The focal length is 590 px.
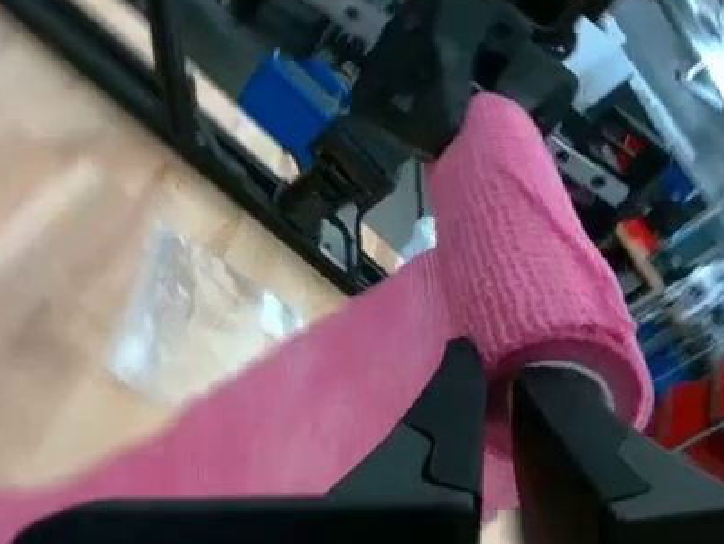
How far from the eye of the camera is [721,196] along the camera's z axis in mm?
4276

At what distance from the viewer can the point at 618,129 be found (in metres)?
0.257

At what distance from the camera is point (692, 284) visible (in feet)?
10.023

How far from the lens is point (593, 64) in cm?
410.7

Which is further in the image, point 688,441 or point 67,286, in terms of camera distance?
point 688,441

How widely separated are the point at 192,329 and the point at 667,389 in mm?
3047

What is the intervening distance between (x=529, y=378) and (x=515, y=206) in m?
0.043

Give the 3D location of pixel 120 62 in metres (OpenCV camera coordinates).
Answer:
(-0.219, -0.192, 0.567)

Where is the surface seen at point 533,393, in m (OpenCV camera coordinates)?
(0.025, 0.018, 0.082)

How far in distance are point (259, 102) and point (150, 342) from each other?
187.5 cm

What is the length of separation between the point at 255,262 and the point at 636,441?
1.667 ft

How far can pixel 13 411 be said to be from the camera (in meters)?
0.318

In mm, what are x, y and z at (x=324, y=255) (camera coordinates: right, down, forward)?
(-37, -17, 623)

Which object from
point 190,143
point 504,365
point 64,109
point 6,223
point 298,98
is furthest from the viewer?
point 298,98

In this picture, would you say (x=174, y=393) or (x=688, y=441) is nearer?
(x=174, y=393)

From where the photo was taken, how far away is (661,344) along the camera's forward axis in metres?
3.129

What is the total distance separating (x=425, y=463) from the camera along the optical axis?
63 mm

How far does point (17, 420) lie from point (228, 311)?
186 mm

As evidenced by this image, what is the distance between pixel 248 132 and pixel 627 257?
368.6 centimetres

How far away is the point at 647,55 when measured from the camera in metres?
4.277

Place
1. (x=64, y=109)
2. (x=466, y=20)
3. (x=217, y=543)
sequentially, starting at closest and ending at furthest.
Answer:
1. (x=217, y=543)
2. (x=466, y=20)
3. (x=64, y=109)

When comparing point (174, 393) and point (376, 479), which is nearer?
point (376, 479)

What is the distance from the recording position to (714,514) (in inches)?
1.49
